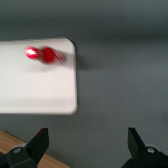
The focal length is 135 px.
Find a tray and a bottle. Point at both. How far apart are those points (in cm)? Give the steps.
Tray: at (27, 91), depth ≈ 50.3 cm
Bottle: at (46, 55), depth ≈ 34.9 cm
Offset across the image ≈ 16.1 cm
Depth offset = 50.3 - 34.9 = 15.4 cm
Total distance = sqrt(offset across the image^2 + depth offset^2) = sqrt(16.1^2 + 15.4^2) = 22.3 cm
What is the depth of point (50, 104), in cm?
50.2
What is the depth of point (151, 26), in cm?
44.5
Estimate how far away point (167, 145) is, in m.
0.49
